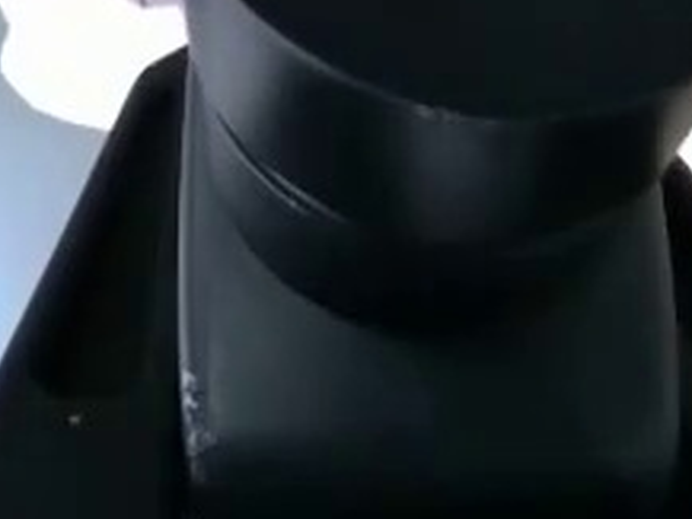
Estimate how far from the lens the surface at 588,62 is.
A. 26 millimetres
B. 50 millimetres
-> B. 50 millimetres
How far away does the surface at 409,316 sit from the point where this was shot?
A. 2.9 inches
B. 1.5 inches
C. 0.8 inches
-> A. 2.9 inches
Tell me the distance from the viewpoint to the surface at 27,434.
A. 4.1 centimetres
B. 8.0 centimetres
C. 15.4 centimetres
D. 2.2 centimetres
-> B. 8.0 centimetres
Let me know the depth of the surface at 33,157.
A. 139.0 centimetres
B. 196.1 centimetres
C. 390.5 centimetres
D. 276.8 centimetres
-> A. 139.0 centimetres
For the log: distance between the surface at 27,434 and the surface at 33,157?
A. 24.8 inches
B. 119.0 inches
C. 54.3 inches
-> C. 54.3 inches
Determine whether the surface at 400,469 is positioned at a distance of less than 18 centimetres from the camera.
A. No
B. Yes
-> B. Yes
